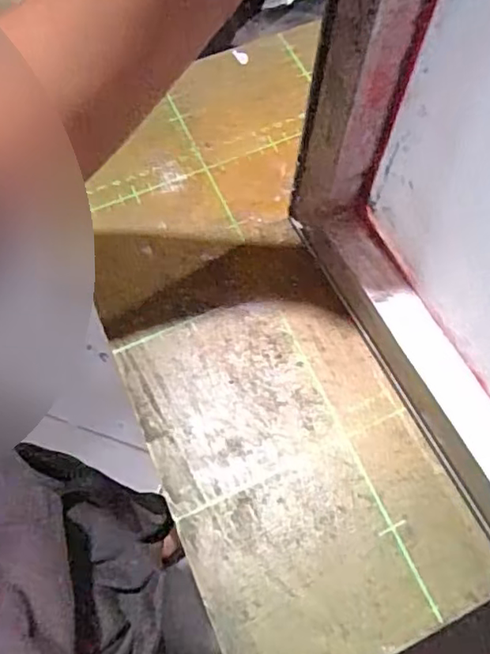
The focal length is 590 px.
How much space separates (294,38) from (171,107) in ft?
0.380

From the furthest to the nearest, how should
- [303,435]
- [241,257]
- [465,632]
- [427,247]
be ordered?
[465,632]
[241,257]
[303,435]
[427,247]

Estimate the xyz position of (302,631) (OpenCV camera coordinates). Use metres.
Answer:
(0.028, 0.143, 0.293)

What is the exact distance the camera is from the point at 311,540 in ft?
1.011

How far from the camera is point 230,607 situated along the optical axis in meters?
0.298

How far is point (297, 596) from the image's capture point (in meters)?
0.299

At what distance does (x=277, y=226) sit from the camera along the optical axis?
1.246 ft

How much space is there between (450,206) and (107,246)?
0.692 ft

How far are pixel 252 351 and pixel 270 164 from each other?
136mm

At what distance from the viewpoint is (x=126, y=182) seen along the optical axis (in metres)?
0.397

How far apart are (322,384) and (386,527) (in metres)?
0.081

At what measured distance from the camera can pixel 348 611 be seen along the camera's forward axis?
11.58 inches

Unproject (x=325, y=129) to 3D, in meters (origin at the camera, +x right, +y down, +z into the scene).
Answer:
(0.040, -0.098, 0.286)

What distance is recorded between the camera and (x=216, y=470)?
32.3cm

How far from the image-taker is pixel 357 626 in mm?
291

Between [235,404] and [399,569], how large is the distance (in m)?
0.117

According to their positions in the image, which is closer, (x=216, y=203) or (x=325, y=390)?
(x=325, y=390)

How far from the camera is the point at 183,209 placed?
38.7 centimetres

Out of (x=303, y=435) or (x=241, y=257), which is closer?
(x=303, y=435)

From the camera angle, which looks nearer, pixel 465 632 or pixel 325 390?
pixel 325 390

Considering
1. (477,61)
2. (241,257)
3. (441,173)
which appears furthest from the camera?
(241,257)

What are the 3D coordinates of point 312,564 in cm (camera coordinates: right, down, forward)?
(3.4, 11.7, 30.4)

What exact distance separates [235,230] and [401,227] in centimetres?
11.6
